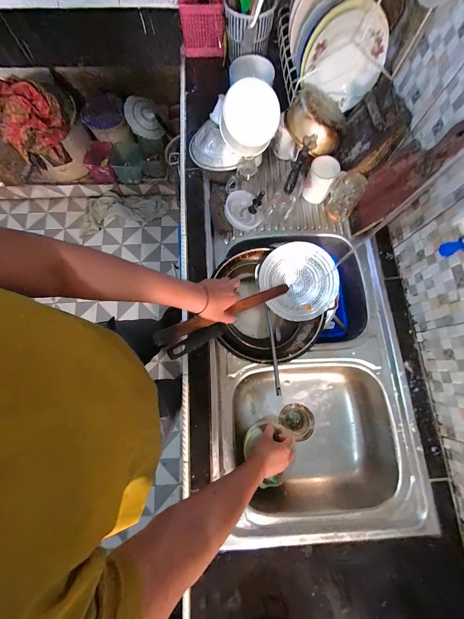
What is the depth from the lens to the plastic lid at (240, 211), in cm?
70.2
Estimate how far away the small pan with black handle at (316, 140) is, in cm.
64.0
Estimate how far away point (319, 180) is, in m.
0.661
